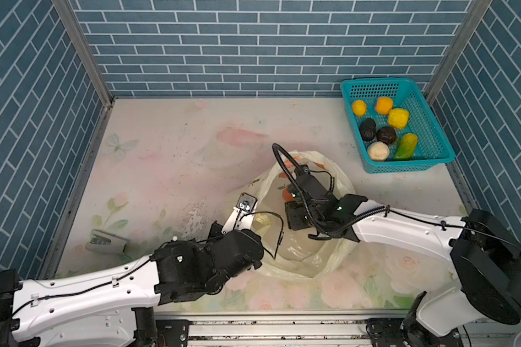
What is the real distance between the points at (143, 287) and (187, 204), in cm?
48.9
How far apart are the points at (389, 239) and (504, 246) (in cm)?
15.8
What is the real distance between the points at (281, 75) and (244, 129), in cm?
23.9
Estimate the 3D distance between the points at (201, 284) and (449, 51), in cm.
105.5
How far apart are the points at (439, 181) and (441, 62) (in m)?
0.42
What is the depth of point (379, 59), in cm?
114.9
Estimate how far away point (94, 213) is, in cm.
95.4
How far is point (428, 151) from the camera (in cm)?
105.3
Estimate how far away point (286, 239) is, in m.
0.88
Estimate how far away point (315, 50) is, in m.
1.12
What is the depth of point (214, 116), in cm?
118.8
